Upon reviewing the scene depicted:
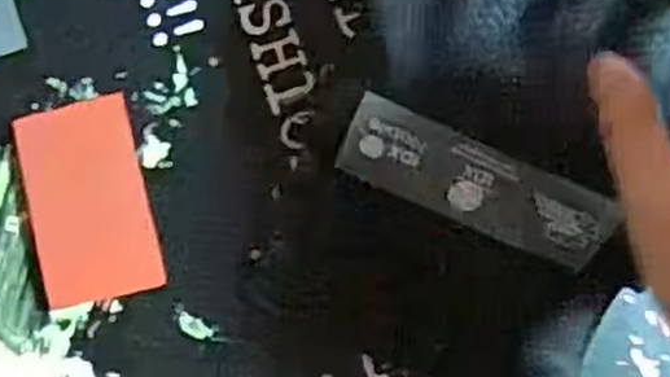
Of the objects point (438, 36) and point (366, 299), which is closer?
point (438, 36)

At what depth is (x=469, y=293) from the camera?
0.396m

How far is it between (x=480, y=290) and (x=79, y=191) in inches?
7.01

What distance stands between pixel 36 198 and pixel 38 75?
5.6 centimetres

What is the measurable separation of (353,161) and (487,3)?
8.3 centimetres

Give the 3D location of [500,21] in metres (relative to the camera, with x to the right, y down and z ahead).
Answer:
(0.066, -0.066, 0.363)

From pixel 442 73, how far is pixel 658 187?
9.8cm

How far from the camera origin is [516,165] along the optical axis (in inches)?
14.40

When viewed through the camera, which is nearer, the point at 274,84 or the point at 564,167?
the point at 564,167

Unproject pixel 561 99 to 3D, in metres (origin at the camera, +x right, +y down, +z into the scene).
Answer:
(0.089, -0.036, 0.365)

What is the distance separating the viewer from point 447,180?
0.371 metres

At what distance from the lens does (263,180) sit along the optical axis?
401 millimetres

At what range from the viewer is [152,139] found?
1.321 feet

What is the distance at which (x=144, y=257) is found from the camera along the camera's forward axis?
1.310 feet

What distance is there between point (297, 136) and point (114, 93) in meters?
0.084

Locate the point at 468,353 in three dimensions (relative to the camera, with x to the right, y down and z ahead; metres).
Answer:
(0.056, 0.069, 0.397)

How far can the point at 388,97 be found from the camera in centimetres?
36.2

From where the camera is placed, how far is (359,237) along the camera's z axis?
0.397m

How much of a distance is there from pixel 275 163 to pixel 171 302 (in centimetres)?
7.5

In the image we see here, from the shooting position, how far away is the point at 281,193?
0.401m
